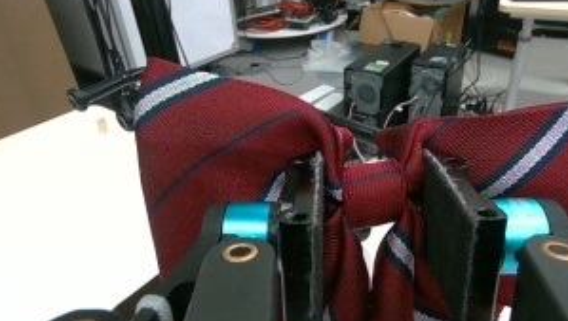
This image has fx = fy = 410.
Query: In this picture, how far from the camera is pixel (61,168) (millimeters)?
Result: It's 547 mm away.
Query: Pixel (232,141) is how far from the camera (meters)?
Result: Roughly 0.101 m from the viewpoint.
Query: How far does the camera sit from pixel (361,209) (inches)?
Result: Depth: 3.8 in.
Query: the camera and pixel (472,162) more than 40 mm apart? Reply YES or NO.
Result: YES
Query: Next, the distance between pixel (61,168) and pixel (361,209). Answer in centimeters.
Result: roughly 53.8 cm
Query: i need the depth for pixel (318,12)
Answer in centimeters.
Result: About 287.3 cm from the camera.
